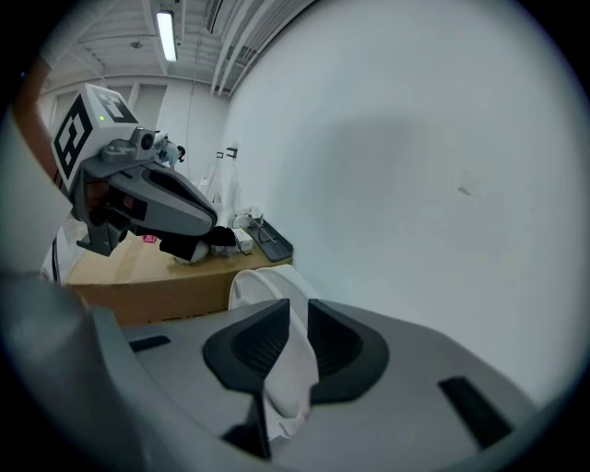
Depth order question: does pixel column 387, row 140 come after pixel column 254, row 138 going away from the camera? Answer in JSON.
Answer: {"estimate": false}
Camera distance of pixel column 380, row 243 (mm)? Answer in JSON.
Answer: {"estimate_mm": 294}
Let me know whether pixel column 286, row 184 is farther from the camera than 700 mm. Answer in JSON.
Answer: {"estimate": false}
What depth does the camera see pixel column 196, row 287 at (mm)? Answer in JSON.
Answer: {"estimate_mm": 358}
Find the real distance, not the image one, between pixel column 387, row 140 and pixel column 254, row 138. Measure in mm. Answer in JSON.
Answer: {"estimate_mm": 977}
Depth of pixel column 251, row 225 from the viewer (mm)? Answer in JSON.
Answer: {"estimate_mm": 703}
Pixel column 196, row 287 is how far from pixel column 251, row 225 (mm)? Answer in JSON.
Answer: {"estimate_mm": 407}
